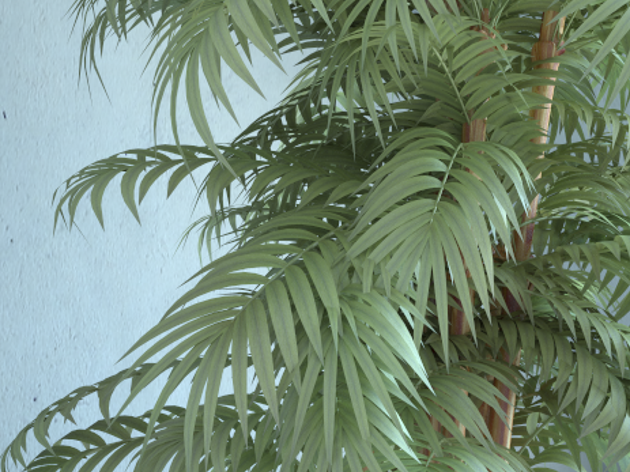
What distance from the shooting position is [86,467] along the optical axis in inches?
49.8

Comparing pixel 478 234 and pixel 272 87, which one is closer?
pixel 478 234

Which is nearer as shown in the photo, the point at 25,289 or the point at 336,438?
the point at 336,438

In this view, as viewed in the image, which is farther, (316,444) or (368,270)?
(368,270)

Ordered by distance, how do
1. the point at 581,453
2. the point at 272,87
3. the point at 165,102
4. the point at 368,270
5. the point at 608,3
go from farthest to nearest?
the point at 581,453, the point at 272,87, the point at 165,102, the point at 368,270, the point at 608,3

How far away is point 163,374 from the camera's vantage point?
7.88ft

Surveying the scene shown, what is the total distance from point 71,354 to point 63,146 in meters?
0.39

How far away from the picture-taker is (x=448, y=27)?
1.10 metres

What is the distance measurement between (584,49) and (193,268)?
115 cm

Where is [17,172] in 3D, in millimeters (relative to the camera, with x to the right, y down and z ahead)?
(-533, -115, 2159)

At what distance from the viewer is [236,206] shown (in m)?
2.47

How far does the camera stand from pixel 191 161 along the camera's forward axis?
1189 millimetres

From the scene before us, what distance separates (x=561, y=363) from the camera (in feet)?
4.06

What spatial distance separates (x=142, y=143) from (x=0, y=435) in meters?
0.59

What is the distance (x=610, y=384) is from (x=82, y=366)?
127cm

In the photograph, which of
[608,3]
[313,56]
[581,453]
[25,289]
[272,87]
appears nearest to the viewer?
[608,3]

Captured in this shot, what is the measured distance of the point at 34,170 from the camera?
2.18m

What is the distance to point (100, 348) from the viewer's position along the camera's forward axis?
2.30 meters

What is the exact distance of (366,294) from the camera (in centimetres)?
104

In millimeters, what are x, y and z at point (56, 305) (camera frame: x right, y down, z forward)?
(-475, 126, 2236)

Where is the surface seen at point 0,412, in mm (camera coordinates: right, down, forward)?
(-561, 314, 2191)

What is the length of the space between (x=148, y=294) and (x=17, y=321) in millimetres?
275

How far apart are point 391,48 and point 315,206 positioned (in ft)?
0.65
